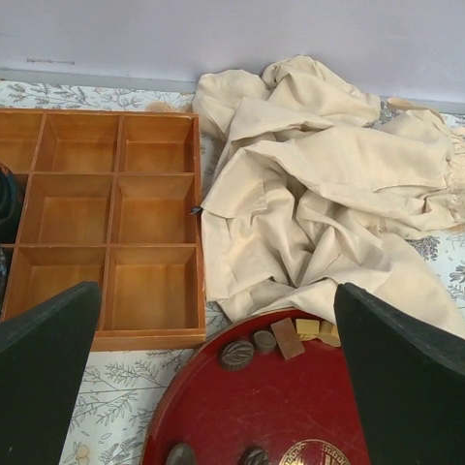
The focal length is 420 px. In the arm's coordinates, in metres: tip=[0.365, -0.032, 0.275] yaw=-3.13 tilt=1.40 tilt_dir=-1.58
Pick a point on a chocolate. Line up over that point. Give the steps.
Chocolate: pixel (237, 353)
Going straight down, the gripper lands at: (192, 402)
Offset right in the picture ≈ 0.039 m
Offset up in the picture ≈ 0.043 m
Picture right, in the arm's axes = (cos(yaw), sin(yaw)) = (cos(-3.13), sin(-3.13)) = (-1.000, -0.012)
Picture up, in the arm's axes = (-sin(yaw), cos(yaw)) = (0.012, -1.000)
Move = offset right × picture right + offset up × picture up = 0.039 × (-1.000, -0.012) + 0.043 × (0.012, -1.000) = (-0.038, -0.043) m
New position = tip + move = (0.365, -0.032) + (-0.038, -0.043) = (0.327, -0.075) m
Length of the move = √((-0.038)² + (-0.043)²) = 0.057 m
Lined up to begin with (within 0.02 m)? 0.057 ≥ 0.02, so no
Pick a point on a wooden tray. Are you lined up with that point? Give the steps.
Wooden tray: pixel (143, 244)
Going straight down, the gripper lands at: (192, 402)
Offset right in the picture ≈ -0.052 m
Offset up in the picture ≈ 0.134 m
Picture right, in the arm's axes = (cos(yaw), sin(yaw)) = (cos(-3.13), sin(-3.13)) = (-1.000, -0.012)
Picture up, in the arm's axes = (-sin(yaw), cos(yaw)) = (0.012, -1.000)
Move = offset right × picture right + offset up × picture up = -0.052 × (-1.000, -0.012) + 0.134 × (0.012, -1.000) = (0.054, -0.133) m
New position = tip + move = (0.365, -0.032) + (0.054, -0.133) = (0.419, -0.165) m
Length of the move = √(0.054² + (-0.133)²) = 0.144 m
Lined up (within 0.02 m)? 0.144 ≥ 0.02, so no
